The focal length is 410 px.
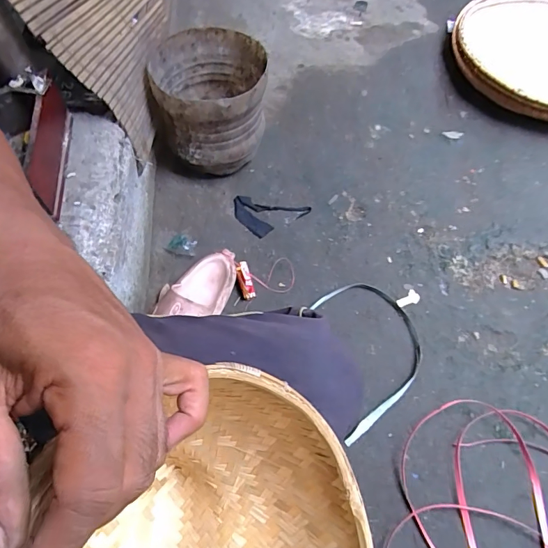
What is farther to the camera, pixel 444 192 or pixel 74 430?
pixel 444 192

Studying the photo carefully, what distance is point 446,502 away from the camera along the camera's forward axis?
70.3 centimetres

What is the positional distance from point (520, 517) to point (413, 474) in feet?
0.582

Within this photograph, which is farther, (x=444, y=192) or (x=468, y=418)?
(x=444, y=192)

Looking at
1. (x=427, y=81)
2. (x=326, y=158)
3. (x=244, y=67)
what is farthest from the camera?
(x=427, y=81)

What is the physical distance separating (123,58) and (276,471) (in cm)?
75.9

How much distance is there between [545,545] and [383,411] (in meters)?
0.312

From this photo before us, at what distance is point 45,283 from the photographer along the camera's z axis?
0.557 feet

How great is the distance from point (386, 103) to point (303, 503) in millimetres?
1089

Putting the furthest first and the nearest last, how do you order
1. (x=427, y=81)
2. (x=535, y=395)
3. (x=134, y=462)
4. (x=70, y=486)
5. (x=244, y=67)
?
(x=427, y=81) → (x=244, y=67) → (x=535, y=395) → (x=134, y=462) → (x=70, y=486)

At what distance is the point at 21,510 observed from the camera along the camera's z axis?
146 mm

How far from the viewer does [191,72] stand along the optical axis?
92.4 cm

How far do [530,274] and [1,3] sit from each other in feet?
3.717

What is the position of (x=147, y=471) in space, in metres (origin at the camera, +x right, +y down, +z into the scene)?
(-0.055, 0.084, 0.168)

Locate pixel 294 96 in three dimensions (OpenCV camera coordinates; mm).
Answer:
(52, -488, 1127)

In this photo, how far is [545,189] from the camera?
1047 millimetres

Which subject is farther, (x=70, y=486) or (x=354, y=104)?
(x=354, y=104)

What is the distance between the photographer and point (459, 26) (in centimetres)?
123.1

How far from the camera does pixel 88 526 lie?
13.7 cm

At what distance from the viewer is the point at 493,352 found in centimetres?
86.3

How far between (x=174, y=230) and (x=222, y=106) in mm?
291

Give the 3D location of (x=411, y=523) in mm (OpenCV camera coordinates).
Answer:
(225, 415, 688)

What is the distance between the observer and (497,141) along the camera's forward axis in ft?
3.801
